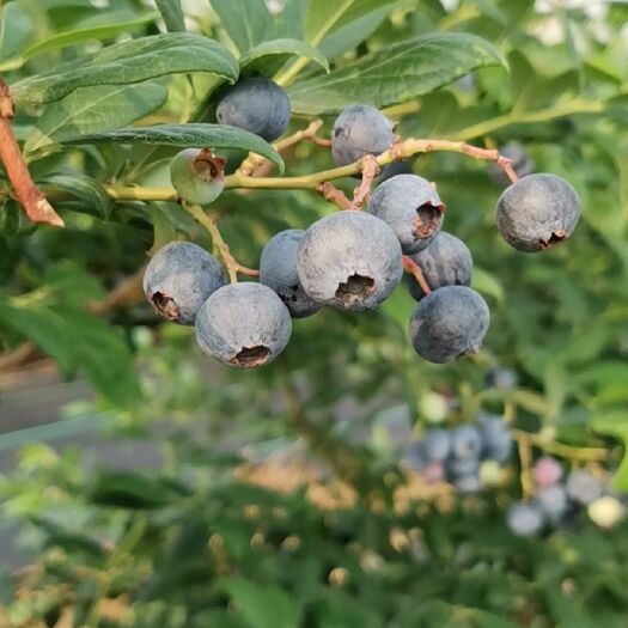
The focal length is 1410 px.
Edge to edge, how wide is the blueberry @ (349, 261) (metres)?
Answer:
About 0.016 metres.
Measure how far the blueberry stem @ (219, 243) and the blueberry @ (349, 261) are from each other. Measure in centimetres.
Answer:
About 3.6 centimetres.
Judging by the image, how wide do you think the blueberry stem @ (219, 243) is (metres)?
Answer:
About 0.002 metres.
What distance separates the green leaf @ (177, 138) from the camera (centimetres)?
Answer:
About 22.0 centimetres.
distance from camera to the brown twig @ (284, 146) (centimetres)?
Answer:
About 26.0 centimetres.
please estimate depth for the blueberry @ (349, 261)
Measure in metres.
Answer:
About 0.215 metres.
